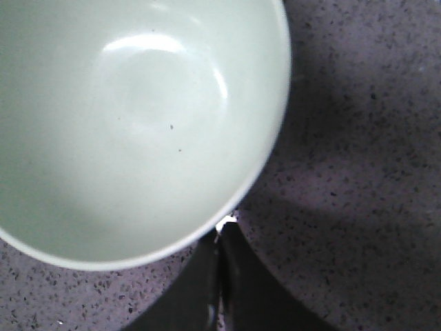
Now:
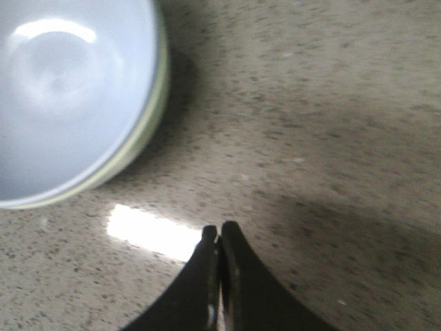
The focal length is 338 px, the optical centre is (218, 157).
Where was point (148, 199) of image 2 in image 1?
hidden
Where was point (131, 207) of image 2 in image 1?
hidden
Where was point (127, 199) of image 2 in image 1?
hidden
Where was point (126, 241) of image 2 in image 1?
hidden
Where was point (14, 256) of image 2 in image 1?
[55, 283]
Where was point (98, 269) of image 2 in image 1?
hidden
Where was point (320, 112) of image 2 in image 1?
out of view
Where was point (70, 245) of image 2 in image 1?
[123, 280]
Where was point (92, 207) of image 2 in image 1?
hidden
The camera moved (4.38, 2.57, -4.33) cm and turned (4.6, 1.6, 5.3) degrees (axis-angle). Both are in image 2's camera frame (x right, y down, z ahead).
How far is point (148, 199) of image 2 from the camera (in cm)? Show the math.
In image 1: hidden, so can't triangulate
Estimated depth ≈ 20.2 cm
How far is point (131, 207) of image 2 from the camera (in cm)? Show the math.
In image 1: hidden, so can't triangulate
Estimated depth ≈ 20.3 cm
